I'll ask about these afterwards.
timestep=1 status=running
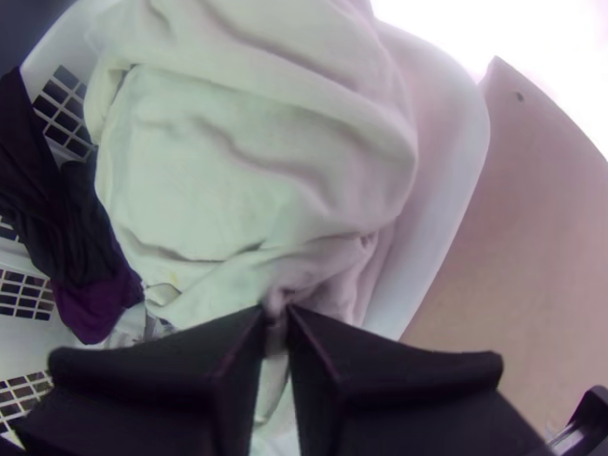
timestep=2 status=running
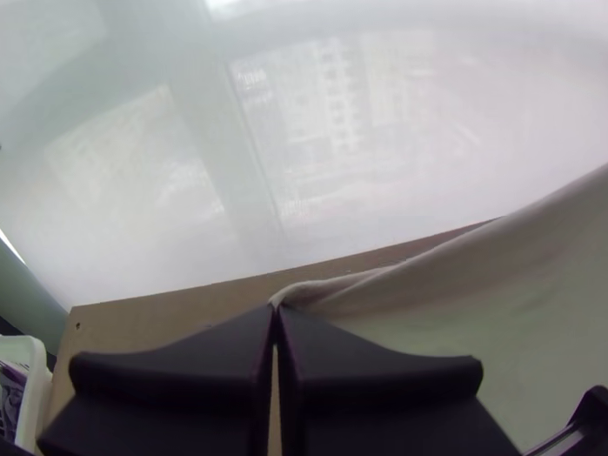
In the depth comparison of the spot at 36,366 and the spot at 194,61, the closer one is the spot at 36,366.
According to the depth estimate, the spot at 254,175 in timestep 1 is 98 millimetres from the camera.
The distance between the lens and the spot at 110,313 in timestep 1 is 334 millimetres.
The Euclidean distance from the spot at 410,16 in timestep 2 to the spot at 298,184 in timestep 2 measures 319 millimetres.
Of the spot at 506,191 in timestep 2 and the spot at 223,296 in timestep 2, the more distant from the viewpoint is the spot at 506,191 in timestep 2.
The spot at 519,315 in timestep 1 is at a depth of 123 millimetres.
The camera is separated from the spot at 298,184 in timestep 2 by 487 millimetres.
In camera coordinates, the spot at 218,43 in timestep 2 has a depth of 330 millimetres.
